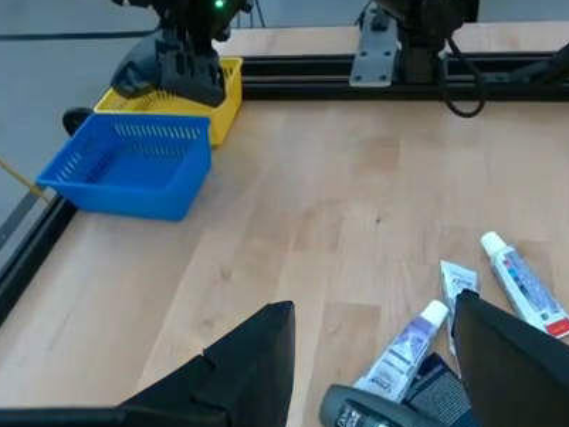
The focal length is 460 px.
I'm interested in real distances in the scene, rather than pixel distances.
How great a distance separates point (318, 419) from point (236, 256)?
0.174 m

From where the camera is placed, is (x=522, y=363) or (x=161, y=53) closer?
(x=522, y=363)

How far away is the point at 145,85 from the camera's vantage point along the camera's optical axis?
0.469 metres

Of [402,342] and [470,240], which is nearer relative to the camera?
[402,342]

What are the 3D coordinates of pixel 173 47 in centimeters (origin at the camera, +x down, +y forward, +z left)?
(-14.5, 41.7, 9.5)

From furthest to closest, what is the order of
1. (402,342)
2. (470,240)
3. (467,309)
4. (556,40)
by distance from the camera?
1. (556,40)
2. (470,240)
3. (402,342)
4. (467,309)

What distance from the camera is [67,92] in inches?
96.10

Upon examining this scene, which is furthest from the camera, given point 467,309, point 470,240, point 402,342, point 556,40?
point 556,40

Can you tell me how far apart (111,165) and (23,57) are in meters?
2.704

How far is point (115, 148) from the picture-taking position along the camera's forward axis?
22.30 inches

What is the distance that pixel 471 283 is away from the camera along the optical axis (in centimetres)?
36.5

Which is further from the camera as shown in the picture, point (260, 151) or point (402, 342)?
point (260, 151)

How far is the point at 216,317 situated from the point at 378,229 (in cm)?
16.8

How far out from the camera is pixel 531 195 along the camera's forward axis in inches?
16.57

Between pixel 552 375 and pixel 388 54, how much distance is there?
1.868ft

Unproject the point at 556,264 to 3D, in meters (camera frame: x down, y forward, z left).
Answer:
(0.043, 0.369, -0.232)

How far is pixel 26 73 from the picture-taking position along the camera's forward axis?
265.8cm

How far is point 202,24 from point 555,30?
0.463 meters

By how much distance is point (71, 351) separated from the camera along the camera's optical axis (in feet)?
1.352

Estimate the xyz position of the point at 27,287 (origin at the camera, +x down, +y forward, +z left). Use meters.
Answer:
(0.073, 0.472, 0.250)

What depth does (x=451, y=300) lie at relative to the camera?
0.350 m

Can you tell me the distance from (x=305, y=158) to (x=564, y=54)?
30.0 centimetres

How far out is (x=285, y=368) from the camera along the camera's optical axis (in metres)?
0.092
